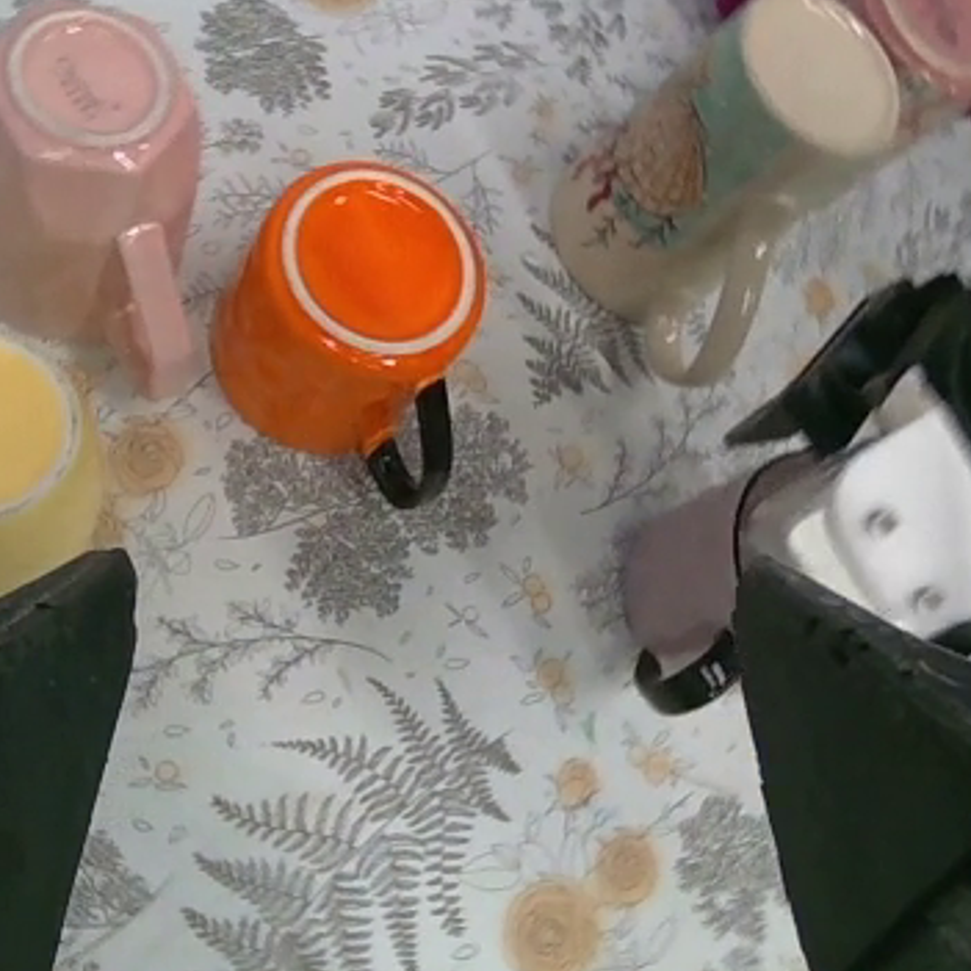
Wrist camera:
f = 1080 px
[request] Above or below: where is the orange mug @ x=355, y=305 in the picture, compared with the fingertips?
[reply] In the picture, the orange mug @ x=355, y=305 is above the fingertips.
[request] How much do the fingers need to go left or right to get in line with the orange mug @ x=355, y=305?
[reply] For the orange mug @ x=355, y=305: 2.8cm left.
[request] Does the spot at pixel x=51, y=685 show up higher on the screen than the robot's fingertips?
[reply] No.
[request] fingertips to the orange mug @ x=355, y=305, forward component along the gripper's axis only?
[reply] 18.8cm from the fingertips.
